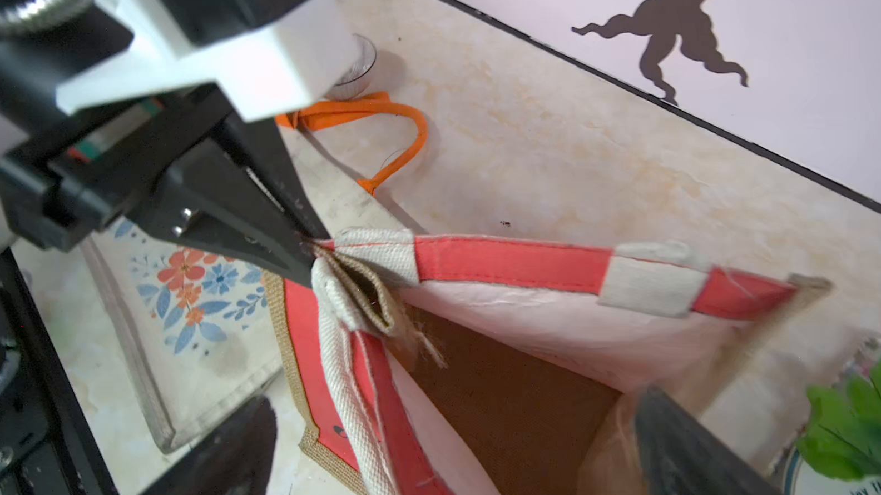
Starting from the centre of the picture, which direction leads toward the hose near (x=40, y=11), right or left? Left.
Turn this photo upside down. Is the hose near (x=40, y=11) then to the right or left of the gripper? Right.
